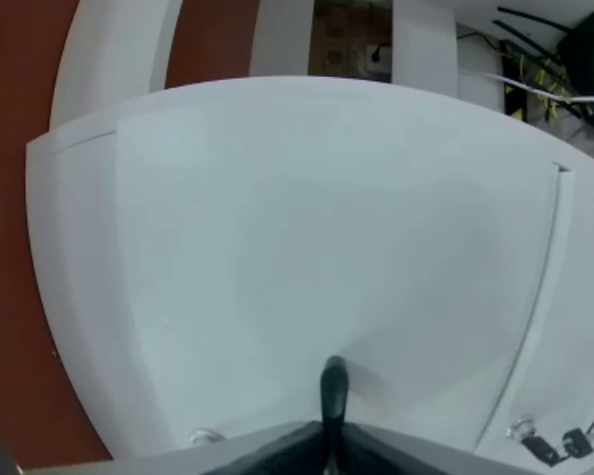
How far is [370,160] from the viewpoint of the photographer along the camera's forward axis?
8.7cm

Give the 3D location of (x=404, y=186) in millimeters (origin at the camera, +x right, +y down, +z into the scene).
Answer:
(38, -20, 86)

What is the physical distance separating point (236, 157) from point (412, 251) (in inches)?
2.94

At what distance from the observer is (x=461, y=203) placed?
0.08 m

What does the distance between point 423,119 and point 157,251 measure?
0.378 feet

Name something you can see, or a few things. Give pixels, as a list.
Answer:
- black handle (333, 392)

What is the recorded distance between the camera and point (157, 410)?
0.343ft

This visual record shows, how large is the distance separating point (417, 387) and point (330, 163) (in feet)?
0.34

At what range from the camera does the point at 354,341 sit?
3.59 inches

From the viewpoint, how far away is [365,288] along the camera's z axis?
0.09 metres

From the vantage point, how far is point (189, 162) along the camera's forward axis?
0.10 meters

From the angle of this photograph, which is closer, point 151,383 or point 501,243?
point 501,243

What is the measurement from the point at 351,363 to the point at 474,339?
0.192ft

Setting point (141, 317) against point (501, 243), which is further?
point (141, 317)

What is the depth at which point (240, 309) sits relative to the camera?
9.6 centimetres

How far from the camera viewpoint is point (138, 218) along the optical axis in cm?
9.9

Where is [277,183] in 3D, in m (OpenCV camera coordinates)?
(-0.007, -0.020, 0.092)
